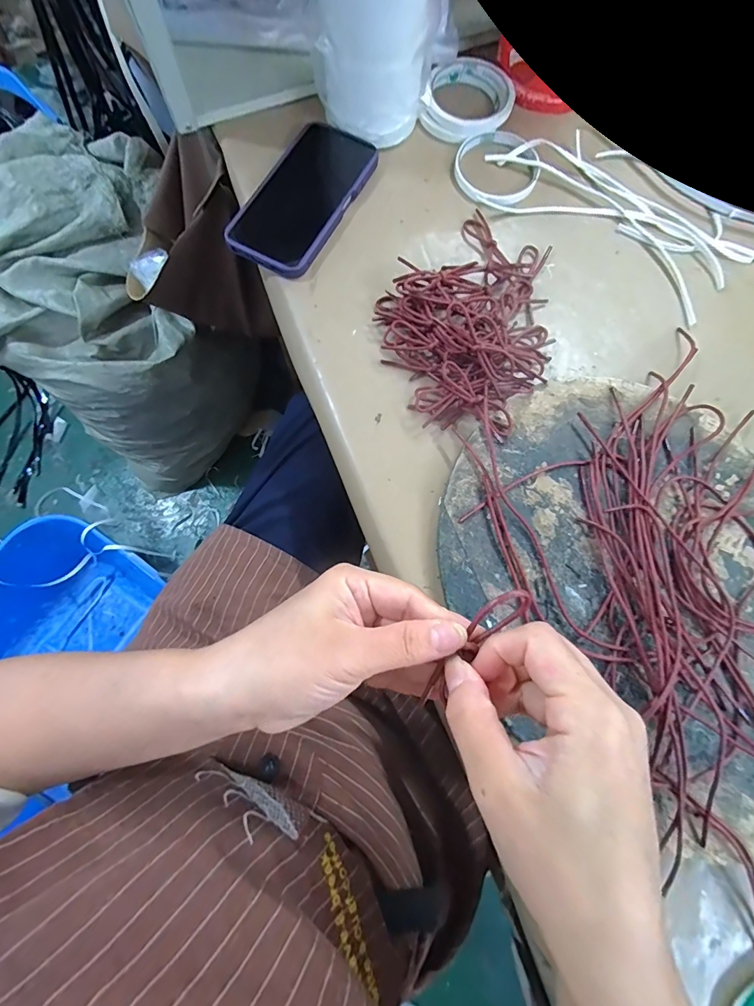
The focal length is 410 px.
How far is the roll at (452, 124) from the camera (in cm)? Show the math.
Endpoints: (420, 102), (515, 102)
Real span ≈ 9.6 cm
Span in the image = 515 - 420 = 95 px
Depth = focal length · real span / span in the image = 410 · 9.6 / 95 = 41.4 cm
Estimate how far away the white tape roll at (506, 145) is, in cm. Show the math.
Endpoints: (452, 171), (540, 171)
Real span ≈ 8.5 cm
Span in the image = 540 - 452 = 88 px
Depth = focal length · real span / span in the image = 410 · 8.5 / 88 = 39.6 cm
